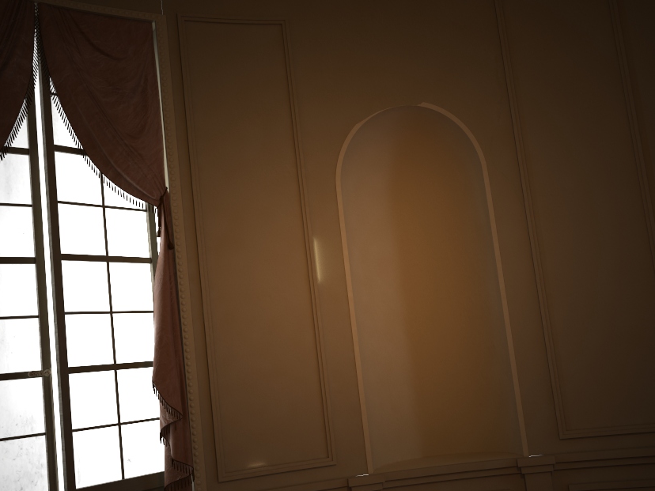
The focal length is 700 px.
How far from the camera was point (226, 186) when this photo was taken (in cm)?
428

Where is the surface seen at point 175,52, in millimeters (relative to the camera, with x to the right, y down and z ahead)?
(-924, -1168, 4350)

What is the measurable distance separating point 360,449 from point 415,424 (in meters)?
0.61

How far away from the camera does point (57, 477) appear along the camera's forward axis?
144 inches

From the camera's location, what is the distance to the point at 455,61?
4556 mm

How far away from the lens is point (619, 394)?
4.01 metres

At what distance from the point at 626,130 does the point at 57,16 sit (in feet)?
11.0

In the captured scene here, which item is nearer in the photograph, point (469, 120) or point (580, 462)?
point (580, 462)

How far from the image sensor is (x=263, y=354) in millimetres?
4127

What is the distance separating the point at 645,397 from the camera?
396 cm

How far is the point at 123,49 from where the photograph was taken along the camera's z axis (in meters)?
4.22

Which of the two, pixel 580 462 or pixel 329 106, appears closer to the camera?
pixel 580 462

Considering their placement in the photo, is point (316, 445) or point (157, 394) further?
point (316, 445)

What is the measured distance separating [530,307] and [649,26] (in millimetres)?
1808

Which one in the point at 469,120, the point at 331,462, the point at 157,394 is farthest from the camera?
the point at 469,120

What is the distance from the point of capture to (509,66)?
14.6ft

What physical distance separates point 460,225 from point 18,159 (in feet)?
8.96

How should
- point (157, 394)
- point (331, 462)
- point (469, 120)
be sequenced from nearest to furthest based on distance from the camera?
point (157, 394), point (331, 462), point (469, 120)

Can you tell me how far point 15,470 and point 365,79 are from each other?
306 centimetres

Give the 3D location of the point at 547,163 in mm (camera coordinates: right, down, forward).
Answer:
(1351, -504, 4328)

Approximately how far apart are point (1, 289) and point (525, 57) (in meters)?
3.37

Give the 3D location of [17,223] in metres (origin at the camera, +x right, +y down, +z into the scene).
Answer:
(-1.70, -0.12, 3.88)

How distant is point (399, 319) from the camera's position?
471 centimetres
